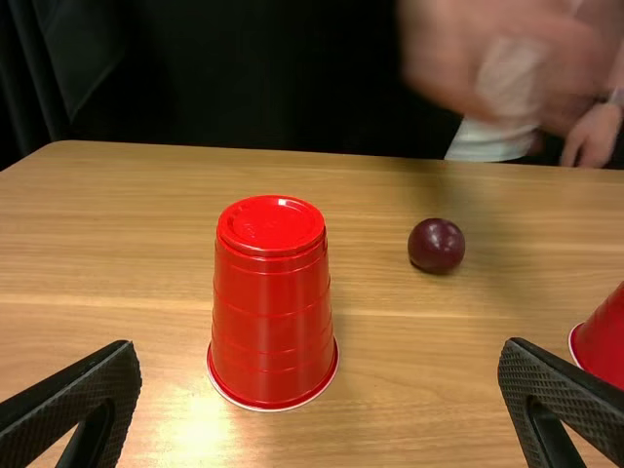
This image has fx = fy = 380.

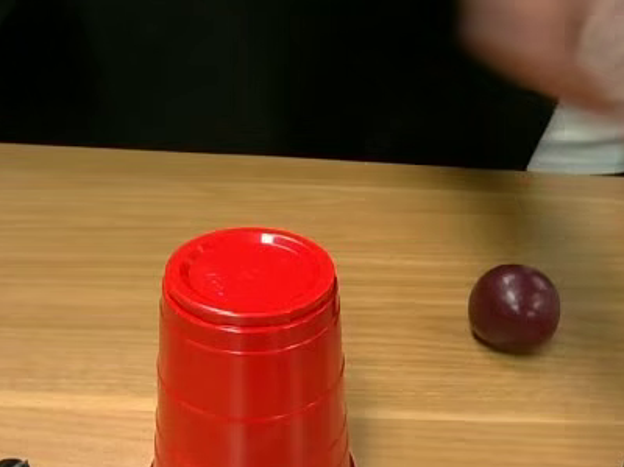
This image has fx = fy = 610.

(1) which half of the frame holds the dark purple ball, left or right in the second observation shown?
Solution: Right.
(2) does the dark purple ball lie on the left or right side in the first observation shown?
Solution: Right.
